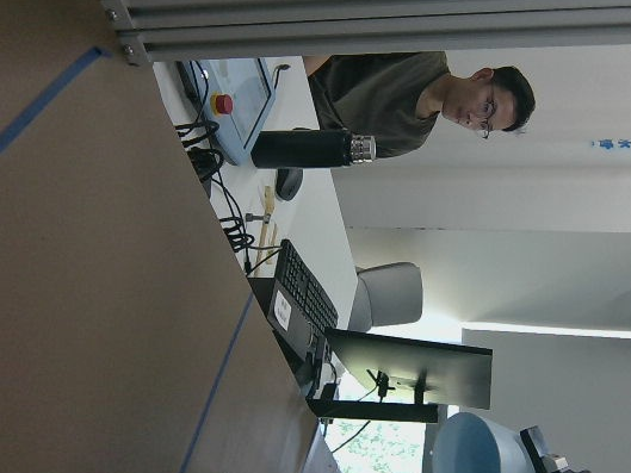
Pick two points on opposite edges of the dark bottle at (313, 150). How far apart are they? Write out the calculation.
Real size ≈ 6.8 cm
Endpoints: (313, 130), (314, 167)
Size in the image = sqrt((314 - 313)^2 + (167 - 130)^2) = 37 px
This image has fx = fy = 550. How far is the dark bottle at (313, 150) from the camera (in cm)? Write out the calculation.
Distance = focal length * real size / size in the image = 550 * 6.8 / 37 = 101.1 cm
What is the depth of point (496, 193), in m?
2.494
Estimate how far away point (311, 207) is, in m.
1.379
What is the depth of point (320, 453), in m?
1.139
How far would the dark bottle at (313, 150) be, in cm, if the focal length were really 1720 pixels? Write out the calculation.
Distance = focal length * real size / size in the image = 1720 * 6.8 / 37 = 316.1 cm
